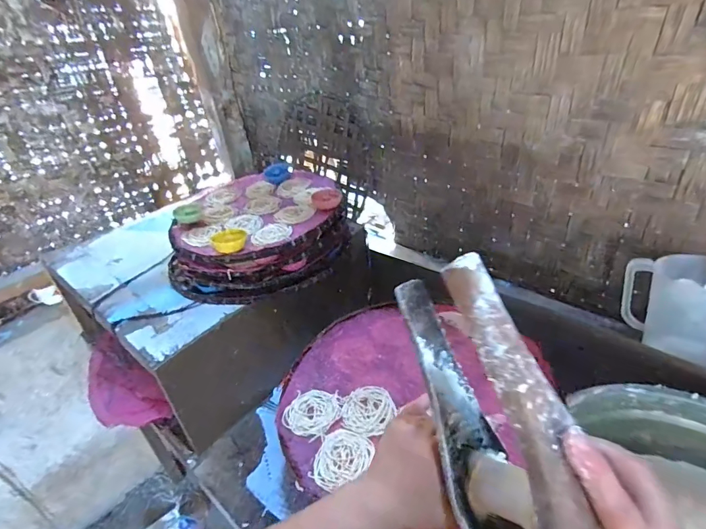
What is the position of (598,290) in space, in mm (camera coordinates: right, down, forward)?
(496, 51, 809)

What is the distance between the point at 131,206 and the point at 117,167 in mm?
132

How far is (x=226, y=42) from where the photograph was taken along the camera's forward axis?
1218 mm

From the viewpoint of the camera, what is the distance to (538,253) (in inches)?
33.85

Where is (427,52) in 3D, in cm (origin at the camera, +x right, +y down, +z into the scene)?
(15.1, -43.4, 79.2)

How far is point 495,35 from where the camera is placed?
0.682 metres

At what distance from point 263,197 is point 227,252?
0.227 m

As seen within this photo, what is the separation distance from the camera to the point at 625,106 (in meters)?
0.610

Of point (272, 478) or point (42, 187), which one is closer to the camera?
point (272, 478)

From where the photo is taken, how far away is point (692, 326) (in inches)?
24.79

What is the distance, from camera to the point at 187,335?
0.686 metres

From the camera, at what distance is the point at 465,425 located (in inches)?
11.71

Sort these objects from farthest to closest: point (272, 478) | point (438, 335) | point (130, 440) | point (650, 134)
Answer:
point (130, 440) → point (272, 478) → point (650, 134) → point (438, 335)

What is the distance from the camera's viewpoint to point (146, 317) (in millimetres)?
734

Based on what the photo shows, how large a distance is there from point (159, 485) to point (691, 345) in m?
1.664

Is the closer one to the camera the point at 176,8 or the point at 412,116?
the point at 412,116

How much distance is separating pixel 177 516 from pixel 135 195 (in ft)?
3.625

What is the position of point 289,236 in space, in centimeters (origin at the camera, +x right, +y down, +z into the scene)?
(-11.5, -5.2, 71.4)

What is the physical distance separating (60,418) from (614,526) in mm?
1466

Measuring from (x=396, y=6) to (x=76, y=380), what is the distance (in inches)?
51.59

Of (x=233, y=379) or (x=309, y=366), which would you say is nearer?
(x=309, y=366)

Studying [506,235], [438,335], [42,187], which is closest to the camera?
[438,335]

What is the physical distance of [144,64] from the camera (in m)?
1.212
